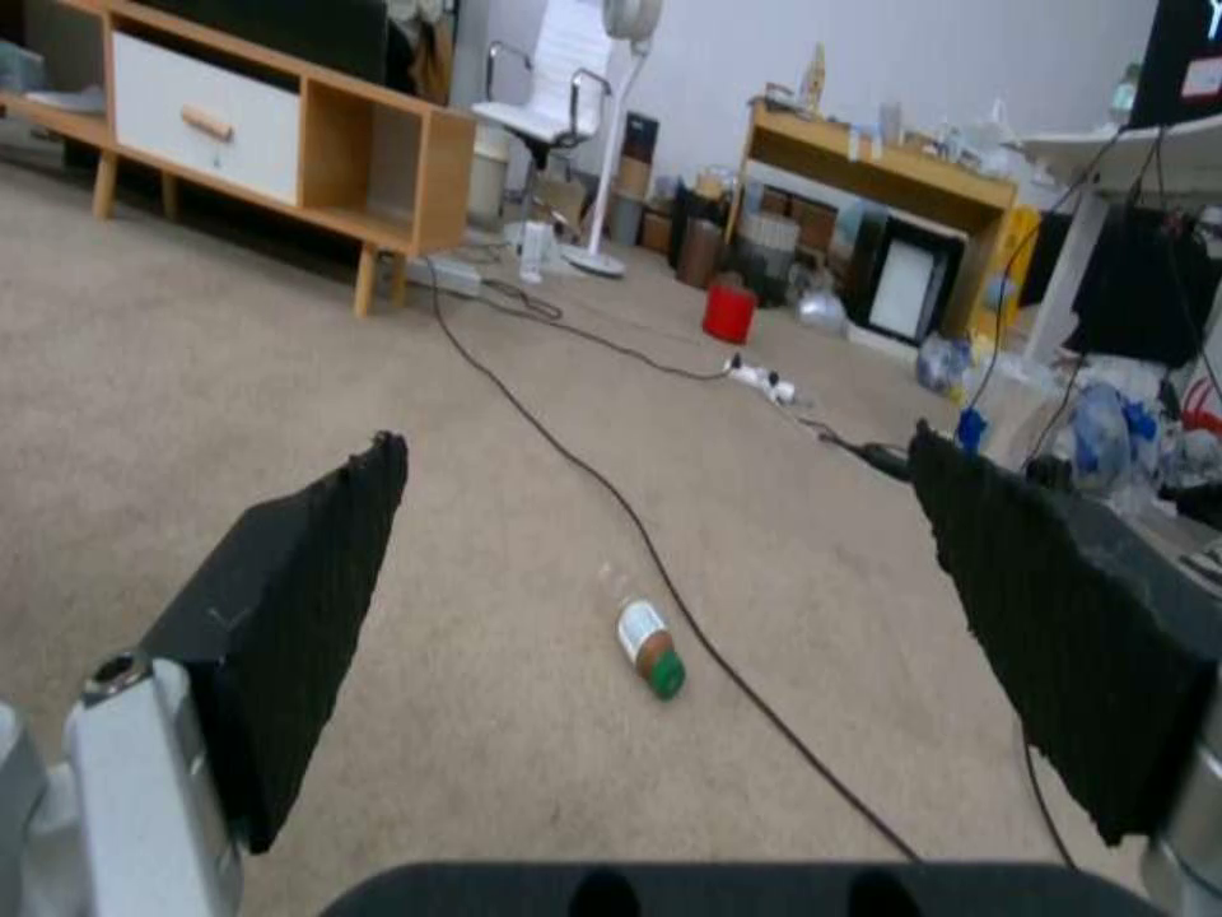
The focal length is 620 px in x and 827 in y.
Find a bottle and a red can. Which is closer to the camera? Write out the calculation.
Bottle: pixel (647, 641), depth ≈ 66.6 cm
Red can: pixel (732, 303), depth ≈ 223.1 cm
Depths: 66.6 < 223.1
Closer: bottle
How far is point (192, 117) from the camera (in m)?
1.355
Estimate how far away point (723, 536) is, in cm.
103.4
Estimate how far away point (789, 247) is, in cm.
320.6
